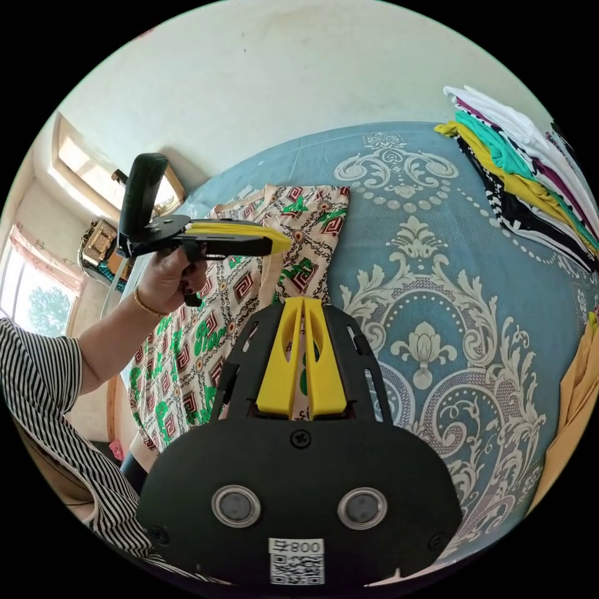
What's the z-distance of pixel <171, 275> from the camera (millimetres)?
151 millimetres
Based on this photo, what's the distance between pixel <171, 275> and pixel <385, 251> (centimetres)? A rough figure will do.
26 centimetres
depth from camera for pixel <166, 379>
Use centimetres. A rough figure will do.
30 centimetres
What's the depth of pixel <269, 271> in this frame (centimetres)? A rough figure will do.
26 centimetres
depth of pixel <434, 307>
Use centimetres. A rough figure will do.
16 centimetres
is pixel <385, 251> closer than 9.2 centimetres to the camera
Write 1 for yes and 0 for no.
0
